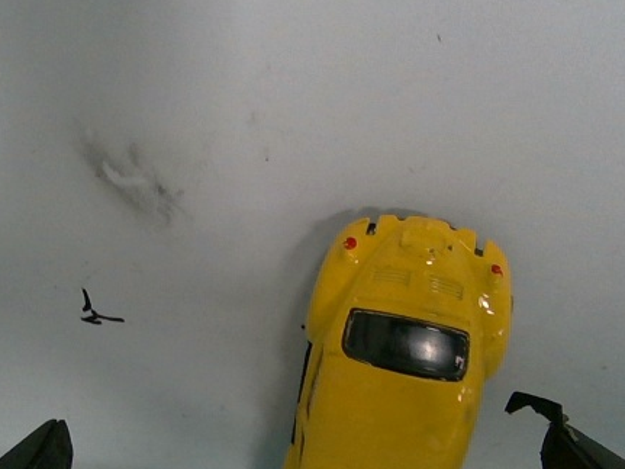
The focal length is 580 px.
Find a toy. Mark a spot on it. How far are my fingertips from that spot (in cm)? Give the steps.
Where the fingertips would meet: at (292, 423), depth ≈ 10.2 cm
Toy: at (411, 307), depth ≈ 12.4 cm
Forward = object depth - fingertip depth = 12.4 - 10.2 = 2.2 cm
Right of the fingertips ≈ 2.7 cm
Down from the fingertips ≈ -2.0 cm
Distance = √(forward² + right² + down²) = √(2.2² + 2.7² + (-2.0)²) = 4.0 cm
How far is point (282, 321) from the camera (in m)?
0.16
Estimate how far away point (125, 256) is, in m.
0.17
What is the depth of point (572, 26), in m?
0.12
